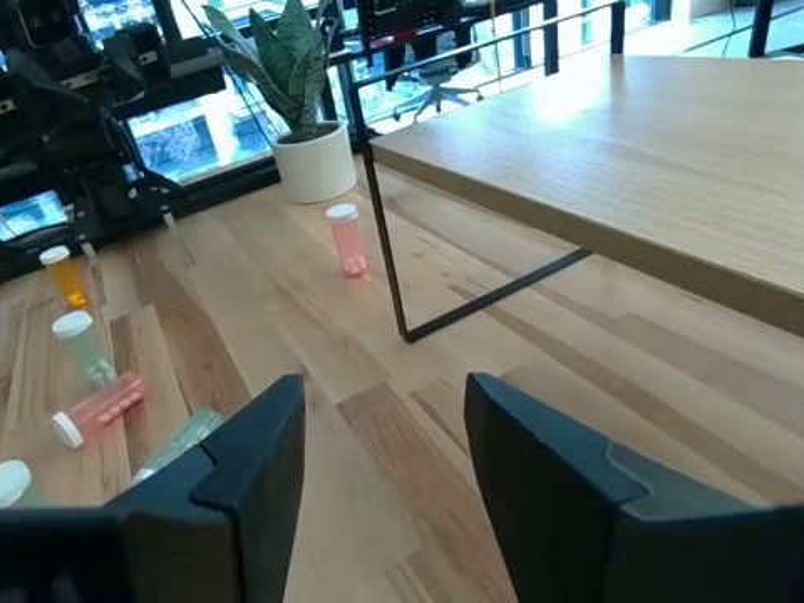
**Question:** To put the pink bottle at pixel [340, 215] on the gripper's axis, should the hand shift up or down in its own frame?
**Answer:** Down.

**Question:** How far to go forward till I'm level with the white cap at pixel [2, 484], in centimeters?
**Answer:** Approximately 11.8 centimeters.

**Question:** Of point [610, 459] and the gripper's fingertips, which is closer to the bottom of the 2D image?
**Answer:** Point [610, 459].

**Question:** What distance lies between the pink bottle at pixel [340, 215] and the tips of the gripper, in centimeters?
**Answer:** Approximately 38.1 centimeters.

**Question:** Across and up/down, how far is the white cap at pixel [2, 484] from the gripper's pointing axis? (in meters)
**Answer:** 0.177 meters to the left, 0.119 meters down.

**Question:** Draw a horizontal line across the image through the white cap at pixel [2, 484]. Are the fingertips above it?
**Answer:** Yes.

